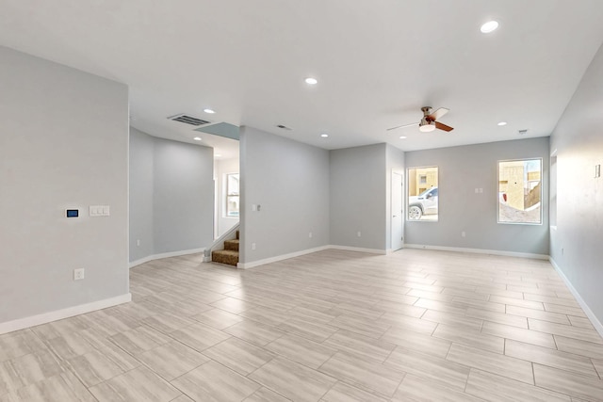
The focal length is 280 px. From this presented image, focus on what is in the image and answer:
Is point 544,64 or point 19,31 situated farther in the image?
point 544,64

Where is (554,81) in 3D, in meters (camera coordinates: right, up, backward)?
(3.08, 1.45, -3.45)

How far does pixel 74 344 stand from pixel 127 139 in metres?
2.35

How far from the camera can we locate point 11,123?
2.81 meters

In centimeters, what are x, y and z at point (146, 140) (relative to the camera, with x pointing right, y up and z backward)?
(-336, 131, -615)

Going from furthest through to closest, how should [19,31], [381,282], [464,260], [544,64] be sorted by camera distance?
[464,260]
[381,282]
[544,64]
[19,31]

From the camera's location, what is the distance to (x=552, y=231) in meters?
5.94

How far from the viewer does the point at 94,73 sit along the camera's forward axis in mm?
3314

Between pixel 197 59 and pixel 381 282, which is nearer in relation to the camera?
pixel 197 59

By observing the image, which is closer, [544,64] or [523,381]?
[523,381]

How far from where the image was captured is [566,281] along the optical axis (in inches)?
171

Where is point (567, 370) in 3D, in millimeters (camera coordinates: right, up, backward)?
(2034, -1296, -2166)

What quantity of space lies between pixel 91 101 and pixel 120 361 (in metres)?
2.87

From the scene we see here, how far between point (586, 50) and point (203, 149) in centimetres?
715

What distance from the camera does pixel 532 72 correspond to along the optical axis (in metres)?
3.23

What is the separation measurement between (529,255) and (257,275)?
6258mm

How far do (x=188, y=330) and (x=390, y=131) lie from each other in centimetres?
510

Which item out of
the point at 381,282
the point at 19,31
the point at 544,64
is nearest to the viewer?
the point at 19,31

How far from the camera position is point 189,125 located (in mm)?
5492

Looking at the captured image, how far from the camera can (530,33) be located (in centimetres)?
247

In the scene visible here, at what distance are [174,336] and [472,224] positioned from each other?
7.25 m

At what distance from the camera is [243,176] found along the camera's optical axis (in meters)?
5.57

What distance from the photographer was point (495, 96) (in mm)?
3924
